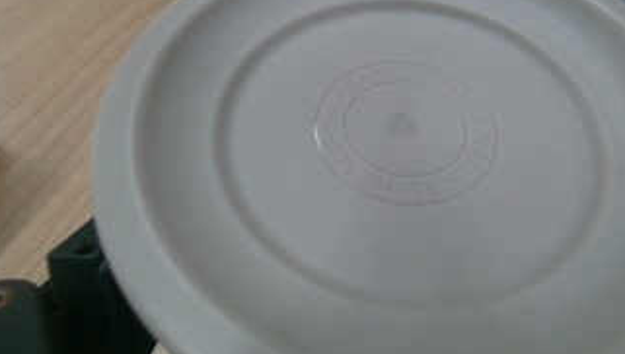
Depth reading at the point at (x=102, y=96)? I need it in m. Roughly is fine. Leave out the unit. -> 0.19
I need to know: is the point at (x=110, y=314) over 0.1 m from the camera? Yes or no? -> no
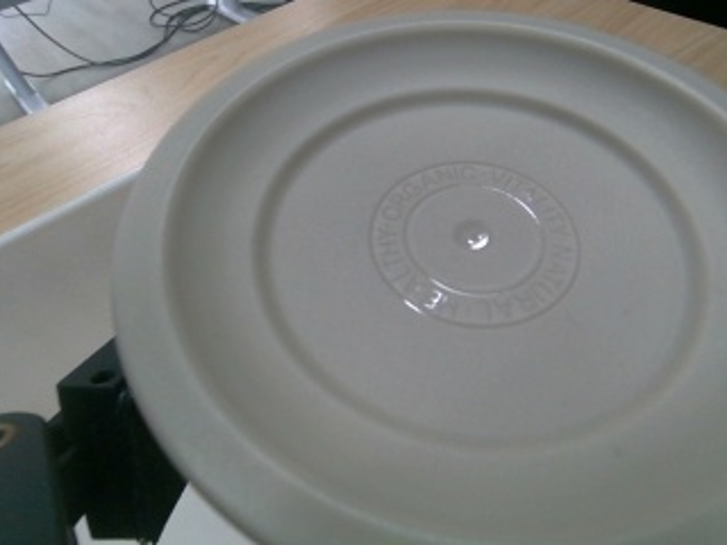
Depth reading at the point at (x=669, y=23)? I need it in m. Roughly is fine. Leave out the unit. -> 0.35
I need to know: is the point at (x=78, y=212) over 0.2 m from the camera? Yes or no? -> no
